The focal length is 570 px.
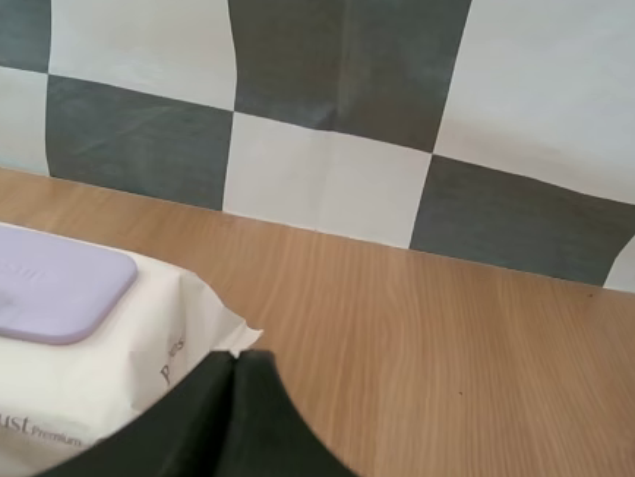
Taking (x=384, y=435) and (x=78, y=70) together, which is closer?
(x=384, y=435)

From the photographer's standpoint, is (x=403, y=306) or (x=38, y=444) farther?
(x=403, y=306)

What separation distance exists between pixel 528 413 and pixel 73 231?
325 millimetres

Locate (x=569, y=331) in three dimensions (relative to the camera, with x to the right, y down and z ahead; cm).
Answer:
(17.5, 6.4, 39.9)

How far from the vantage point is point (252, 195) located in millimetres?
459

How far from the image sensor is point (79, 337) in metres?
0.220

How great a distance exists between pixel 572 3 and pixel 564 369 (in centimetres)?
22.6

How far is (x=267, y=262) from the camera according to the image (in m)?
0.414

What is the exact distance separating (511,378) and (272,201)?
22.1 centimetres

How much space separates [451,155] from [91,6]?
285mm

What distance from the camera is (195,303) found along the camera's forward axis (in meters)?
0.279

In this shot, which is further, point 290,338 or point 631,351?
point 631,351

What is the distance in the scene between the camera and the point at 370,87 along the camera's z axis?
391mm

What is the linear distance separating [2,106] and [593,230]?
0.475 meters

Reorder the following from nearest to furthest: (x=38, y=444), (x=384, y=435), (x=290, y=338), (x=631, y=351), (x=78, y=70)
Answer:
(x=38, y=444)
(x=384, y=435)
(x=290, y=338)
(x=631, y=351)
(x=78, y=70)

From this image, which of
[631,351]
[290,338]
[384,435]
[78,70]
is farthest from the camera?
[78,70]

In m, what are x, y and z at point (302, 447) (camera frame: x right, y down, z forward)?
(-0.002, 0.028, 0.076)

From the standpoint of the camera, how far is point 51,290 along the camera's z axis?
0.236 metres

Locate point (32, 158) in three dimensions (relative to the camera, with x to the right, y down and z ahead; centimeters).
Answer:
(-24.0, -6.7, 46.8)

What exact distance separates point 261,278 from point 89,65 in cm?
21.6

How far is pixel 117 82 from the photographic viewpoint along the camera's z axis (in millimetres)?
435

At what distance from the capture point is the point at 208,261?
1.326ft

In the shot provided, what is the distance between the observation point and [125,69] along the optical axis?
1.409 ft
